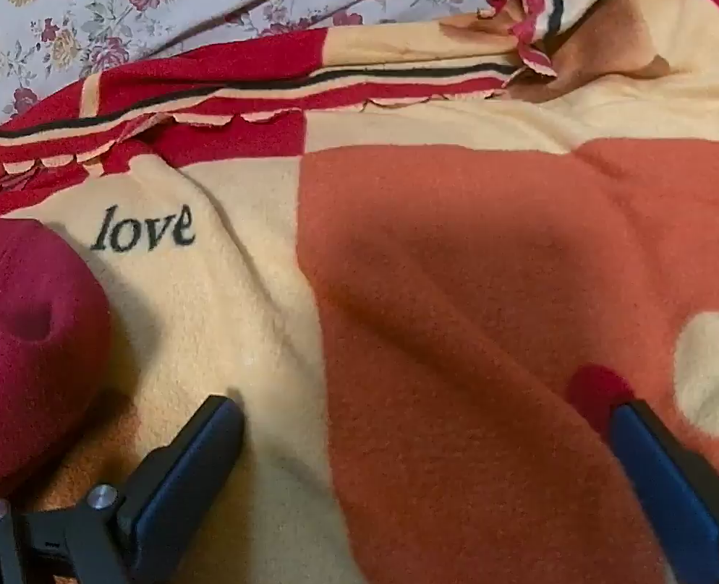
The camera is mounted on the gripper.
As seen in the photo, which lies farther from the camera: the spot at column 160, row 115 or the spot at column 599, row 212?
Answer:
The spot at column 160, row 115 lies farther out.
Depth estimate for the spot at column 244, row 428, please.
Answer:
That's 104 millimeters.
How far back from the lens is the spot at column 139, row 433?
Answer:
Depth: 107 millimeters.
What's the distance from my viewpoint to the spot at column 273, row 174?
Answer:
Approximately 173 millimeters.
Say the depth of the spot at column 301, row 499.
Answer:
It's roughly 89 millimeters from the lens.
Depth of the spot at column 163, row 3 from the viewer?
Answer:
About 202 millimeters.
